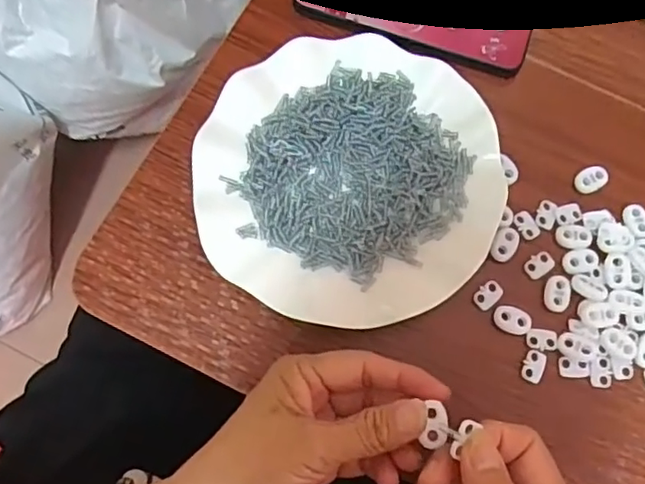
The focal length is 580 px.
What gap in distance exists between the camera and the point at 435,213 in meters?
0.359

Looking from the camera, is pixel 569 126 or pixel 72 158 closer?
pixel 569 126

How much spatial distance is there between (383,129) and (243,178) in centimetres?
9.4

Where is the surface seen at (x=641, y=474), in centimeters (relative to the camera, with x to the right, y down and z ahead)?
(18.5, 13.5, 32.8)

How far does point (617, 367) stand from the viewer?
0.341 m

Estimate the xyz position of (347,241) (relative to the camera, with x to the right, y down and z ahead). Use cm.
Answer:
(1.6, 0.0, 35.6)

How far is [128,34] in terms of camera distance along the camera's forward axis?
0.679m

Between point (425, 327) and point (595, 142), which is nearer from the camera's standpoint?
point (425, 327)

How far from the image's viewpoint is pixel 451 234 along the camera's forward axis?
0.353m

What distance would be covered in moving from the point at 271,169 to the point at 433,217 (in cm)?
10.5

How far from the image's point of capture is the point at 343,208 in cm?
36.2

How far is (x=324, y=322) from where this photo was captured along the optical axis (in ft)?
1.098

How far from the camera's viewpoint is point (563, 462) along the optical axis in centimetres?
32.9

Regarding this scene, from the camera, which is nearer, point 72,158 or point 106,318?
point 106,318

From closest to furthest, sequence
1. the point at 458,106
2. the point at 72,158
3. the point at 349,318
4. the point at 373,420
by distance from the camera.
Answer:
the point at 373,420, the point at 349,318, the point at 458,106, the point at 72,158

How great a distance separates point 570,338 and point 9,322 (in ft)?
2.515

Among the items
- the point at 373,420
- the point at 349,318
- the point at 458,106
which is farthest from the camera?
the point at 458,106

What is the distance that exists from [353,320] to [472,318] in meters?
0.076

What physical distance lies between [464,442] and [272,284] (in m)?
0.140

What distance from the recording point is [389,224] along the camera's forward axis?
1.173 feet

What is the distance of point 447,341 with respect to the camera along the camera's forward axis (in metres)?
0.349

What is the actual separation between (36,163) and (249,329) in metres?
0.536

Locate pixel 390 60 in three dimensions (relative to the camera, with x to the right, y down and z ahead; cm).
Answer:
(4.5, -11.9, 38.1)
